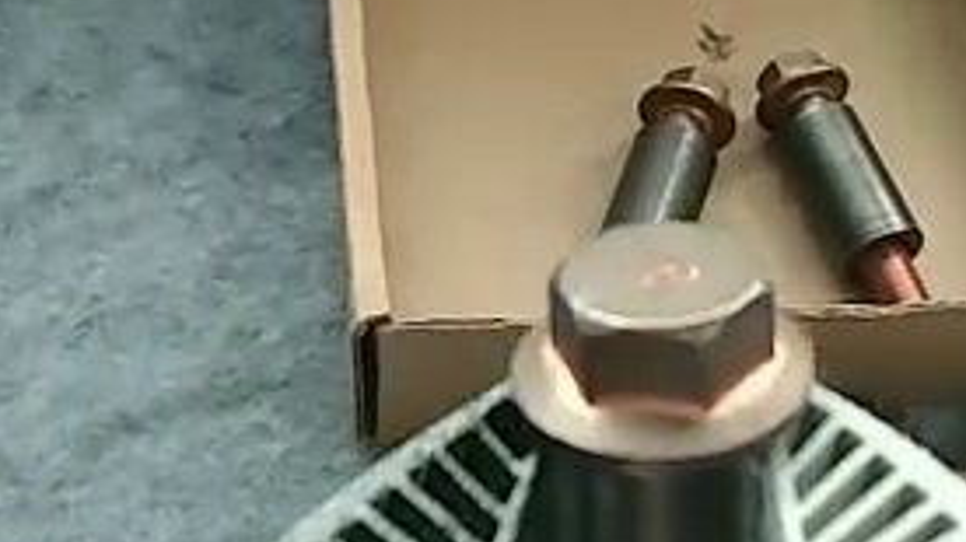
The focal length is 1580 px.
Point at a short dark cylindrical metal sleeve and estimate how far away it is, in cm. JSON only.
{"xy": [855, 204], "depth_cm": 31.0}
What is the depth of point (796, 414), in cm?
11.1
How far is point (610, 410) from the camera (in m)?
0.111
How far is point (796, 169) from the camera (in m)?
0.323
